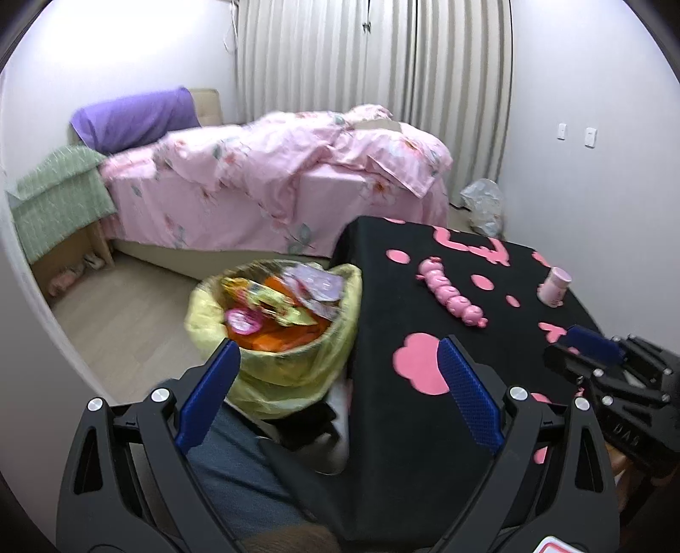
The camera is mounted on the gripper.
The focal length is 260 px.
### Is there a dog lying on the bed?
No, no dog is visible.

### How far back from the lens is the point at (176, 233)? Answer in a sentence.
Along the camera's viewing axis, the point at (176, 233) is 0.989 m out.

### Is the point at (325, 184) nearer to the camera than the trash bin at pixel (276, 374), or the other way round? Answer in a sentence.
Weighing the trash bin at pixel (276, 374) against the point at (325, 184) for camera distance, the nearer is the trash bin at pixel (276, 374).

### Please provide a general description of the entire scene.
The photo shows a bedroom with a bed covered in pink floral bedding in front of pleated curtains. In the foreground, a black surface with pink patterns holds a pink segmented object and a small pink cylindrical object, and a bin with a yellowish liner full of wrappers stands beside it. Black gripper jaws with blue pads extend into the view from the bottom.

### If I'm looking through this camera, how far away is the point at (316, 163)? Answer in a sentence.
In this image, the depth of the point at (316, 163) is roughly 0.720 m.

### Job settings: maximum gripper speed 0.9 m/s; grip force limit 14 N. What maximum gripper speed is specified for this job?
0.9 m/s

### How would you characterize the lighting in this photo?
Bright and fairly even.

